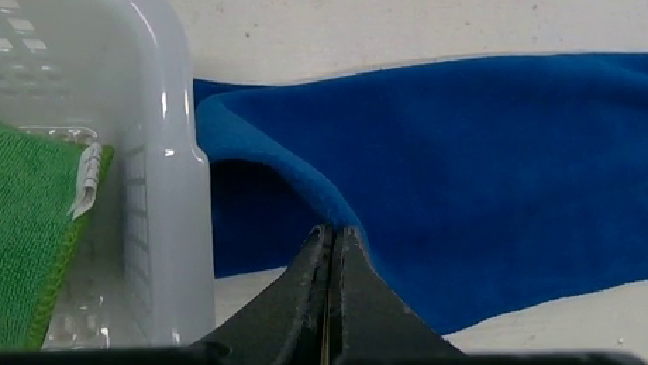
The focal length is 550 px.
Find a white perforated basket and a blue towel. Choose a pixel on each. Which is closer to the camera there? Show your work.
White perforated basket: at (44, 33), depth ≈ 17.6 cm
Blue towel: at (507, 183), depth ≈ 28.4 cm
Comparison: 17.6 < 28.4
Answer: white perforated basket
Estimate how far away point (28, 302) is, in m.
0.173
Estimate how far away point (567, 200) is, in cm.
29.7
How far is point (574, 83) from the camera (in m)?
0.294
